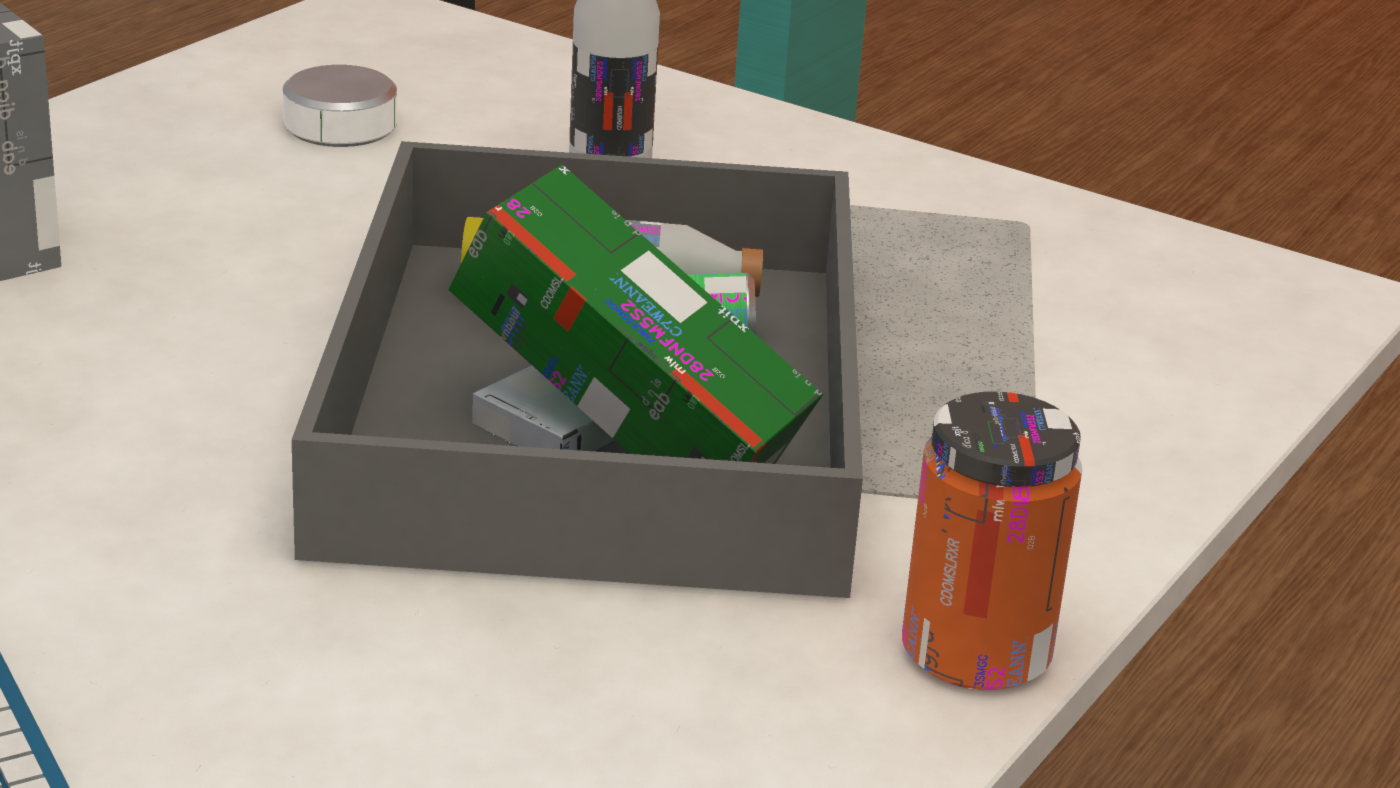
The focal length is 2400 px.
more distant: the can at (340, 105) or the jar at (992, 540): the can
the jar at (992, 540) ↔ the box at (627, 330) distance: 0.8 feet
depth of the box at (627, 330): 4.3 feet
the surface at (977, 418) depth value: 3.9 feet
